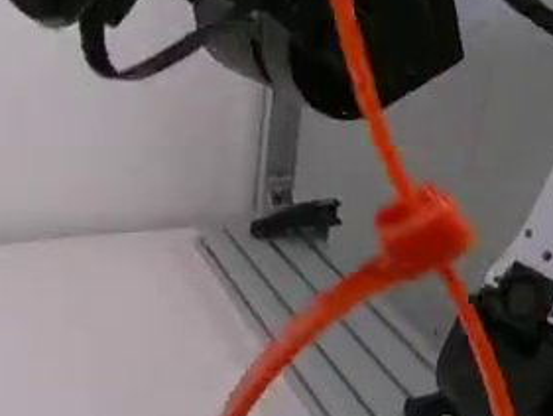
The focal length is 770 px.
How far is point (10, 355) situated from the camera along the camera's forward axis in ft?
2.193

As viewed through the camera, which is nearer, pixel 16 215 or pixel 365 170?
pixel 16 215

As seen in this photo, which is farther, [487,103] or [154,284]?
[487,103]

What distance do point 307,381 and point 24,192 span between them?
41.7 centimetres

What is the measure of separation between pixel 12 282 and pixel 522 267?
55.0 centimetres

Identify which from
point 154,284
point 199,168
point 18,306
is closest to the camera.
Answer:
point 18,306

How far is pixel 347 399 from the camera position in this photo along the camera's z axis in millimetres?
619

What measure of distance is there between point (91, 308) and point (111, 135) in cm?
22.1

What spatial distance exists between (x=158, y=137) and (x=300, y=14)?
27.16 inches

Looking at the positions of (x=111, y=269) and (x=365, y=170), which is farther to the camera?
(x=365, y=170)

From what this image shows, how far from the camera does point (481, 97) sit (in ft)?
3.563

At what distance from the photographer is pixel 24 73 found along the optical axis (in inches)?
31.92

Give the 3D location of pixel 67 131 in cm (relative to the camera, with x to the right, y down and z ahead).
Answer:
(-23.7, -8.7, 85.5)

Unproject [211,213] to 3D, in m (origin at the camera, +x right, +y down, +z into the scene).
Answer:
(-0.083, 0.008, 0.965)

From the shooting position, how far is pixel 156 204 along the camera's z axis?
3.055 feet

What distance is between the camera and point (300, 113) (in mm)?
919

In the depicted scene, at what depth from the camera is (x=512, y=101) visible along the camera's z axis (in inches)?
43.67

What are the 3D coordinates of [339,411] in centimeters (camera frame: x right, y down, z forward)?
(4.8, 15.9, 60.8)

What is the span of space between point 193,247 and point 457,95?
429 millimetres

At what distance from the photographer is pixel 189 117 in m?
0.905

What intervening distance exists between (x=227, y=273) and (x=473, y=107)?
469 millimetres

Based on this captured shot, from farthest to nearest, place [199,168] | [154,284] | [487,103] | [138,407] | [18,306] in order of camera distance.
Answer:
[487,103] > [199,168] > [154,284] > [18,306] > [138,407]

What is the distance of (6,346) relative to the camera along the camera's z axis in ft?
2.235
